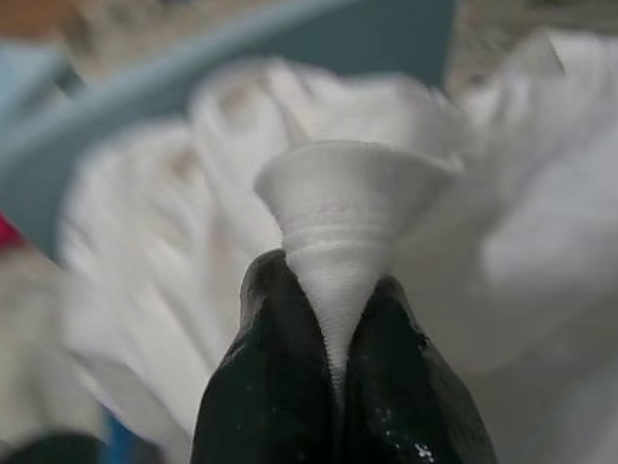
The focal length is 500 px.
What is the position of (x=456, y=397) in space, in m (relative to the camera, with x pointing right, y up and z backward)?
(0.019, -0.021, -0.063)

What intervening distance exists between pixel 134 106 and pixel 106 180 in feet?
0.32

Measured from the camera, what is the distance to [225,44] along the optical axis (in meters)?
0.30

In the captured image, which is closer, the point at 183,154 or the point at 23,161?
the point at 183,154

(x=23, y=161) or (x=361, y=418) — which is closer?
(x=361, y=418)

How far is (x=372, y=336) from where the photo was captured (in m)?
0.07

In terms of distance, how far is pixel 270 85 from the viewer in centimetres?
18.0

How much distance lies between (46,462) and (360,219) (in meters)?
0.92

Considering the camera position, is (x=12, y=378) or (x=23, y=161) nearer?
(x=23, y=161)

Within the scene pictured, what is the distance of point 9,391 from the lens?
0.87m

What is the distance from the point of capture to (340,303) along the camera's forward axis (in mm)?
69

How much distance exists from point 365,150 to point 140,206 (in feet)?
0.42

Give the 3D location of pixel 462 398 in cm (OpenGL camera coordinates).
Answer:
(2.0, -2.1, -6.4)

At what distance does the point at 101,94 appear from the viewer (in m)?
0.29

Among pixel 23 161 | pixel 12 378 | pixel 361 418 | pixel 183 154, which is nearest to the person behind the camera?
pixel 361 418

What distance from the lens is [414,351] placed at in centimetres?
6.4

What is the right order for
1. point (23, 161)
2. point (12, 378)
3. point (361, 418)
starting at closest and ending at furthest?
point (361, 418) → point (23, 161) → point (12, 378)

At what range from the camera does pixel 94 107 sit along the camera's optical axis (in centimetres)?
28.1

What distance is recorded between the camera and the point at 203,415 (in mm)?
60

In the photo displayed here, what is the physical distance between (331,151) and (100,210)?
0.483ft

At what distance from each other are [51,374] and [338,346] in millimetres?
983

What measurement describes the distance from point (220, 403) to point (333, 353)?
0.054 ft

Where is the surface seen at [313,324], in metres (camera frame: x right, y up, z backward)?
(0.000, -0.013, -0.067)
